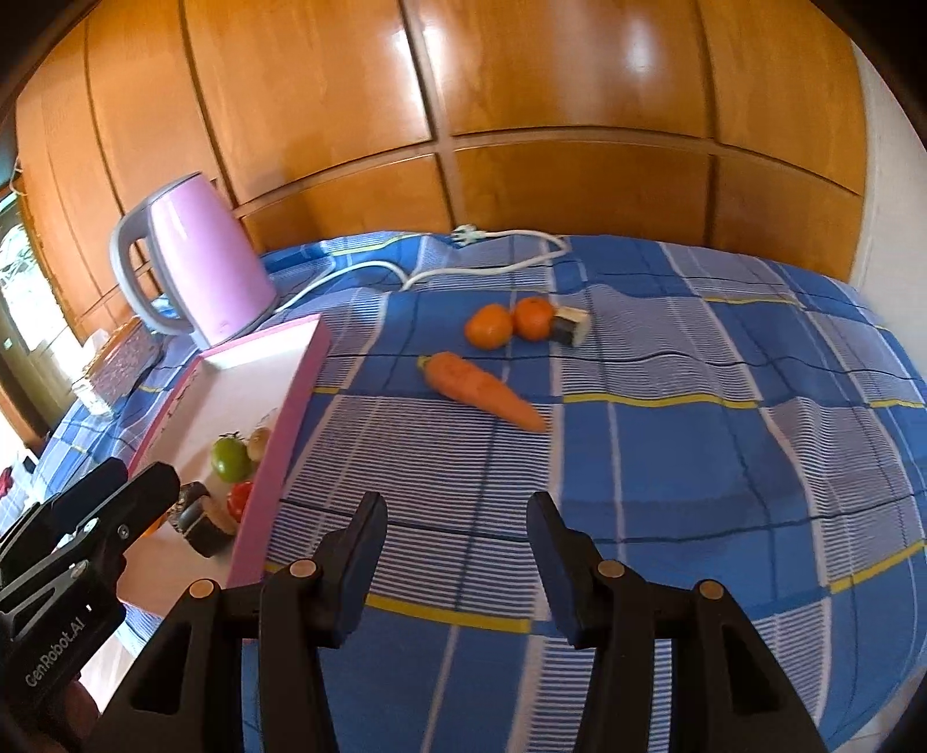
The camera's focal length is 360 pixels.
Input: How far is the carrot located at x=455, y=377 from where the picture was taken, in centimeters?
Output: 24.2 centimeters
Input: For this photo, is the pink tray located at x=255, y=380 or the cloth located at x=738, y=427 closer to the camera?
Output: the cloth
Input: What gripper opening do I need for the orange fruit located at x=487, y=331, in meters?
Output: 0.040 meters
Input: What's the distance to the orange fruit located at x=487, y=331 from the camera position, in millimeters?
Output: 282 millimeters
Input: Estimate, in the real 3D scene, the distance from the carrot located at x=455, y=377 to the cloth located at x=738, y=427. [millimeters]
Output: 207 millimeters
